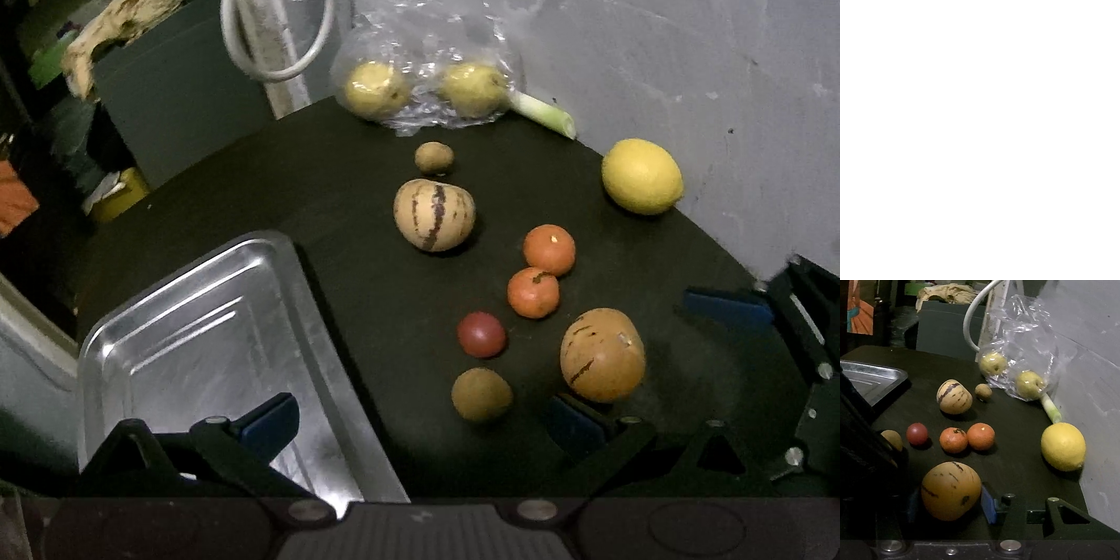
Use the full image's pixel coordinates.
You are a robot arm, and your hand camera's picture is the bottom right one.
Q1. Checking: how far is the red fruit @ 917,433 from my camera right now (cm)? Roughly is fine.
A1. ~21 centimeters

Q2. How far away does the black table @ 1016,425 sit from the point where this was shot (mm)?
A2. ~292 millimeters

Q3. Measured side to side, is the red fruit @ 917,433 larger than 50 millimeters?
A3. no

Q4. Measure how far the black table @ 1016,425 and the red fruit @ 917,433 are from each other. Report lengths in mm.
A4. ~156 millimeters

